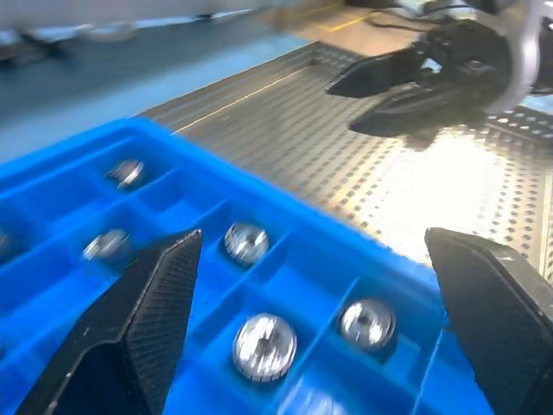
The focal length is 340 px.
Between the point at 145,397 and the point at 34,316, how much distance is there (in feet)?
0.593

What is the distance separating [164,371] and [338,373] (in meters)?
0.145

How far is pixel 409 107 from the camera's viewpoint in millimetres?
216

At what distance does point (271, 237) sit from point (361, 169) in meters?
0.177

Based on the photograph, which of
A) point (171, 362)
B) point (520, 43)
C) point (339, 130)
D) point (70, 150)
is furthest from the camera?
point (339, 130)

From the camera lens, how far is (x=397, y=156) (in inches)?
16.13

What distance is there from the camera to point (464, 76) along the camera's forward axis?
214mm

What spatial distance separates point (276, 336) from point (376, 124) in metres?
0.149

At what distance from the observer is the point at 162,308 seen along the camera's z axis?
0.243 feet

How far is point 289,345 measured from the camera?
188 mm

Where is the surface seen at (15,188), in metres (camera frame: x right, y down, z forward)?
(-0.186, -0.013, 0.236)

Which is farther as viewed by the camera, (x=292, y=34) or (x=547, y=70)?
(x=292, y=34)

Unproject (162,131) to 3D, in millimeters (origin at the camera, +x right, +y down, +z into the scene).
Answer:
(-98, -64, 287)

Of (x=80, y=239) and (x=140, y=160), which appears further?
(x=140, y=160)

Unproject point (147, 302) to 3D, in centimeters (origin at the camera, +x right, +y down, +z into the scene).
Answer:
(-2.6, 1.9, 6.8)

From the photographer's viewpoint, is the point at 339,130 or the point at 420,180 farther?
the point at 339,130

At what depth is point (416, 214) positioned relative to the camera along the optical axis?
0.331 meters

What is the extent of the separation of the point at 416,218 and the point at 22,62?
0.586 m

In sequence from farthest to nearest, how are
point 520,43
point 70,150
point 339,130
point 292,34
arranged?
point 292,34 → point 339,130 → point 70,150 → point 520,43

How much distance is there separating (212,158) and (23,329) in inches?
6.36

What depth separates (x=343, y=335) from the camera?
0.202 m

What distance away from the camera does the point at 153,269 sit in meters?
0.074

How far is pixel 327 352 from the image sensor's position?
189mm
